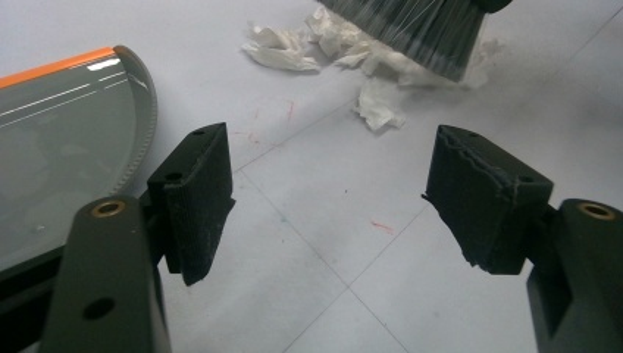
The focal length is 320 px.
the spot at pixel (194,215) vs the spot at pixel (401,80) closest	the spot at pixel (194,215)
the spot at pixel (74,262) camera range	59 mm
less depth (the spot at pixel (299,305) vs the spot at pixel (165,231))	the spot at pixel (165,231)
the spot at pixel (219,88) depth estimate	229 mm
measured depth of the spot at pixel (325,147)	214 mm
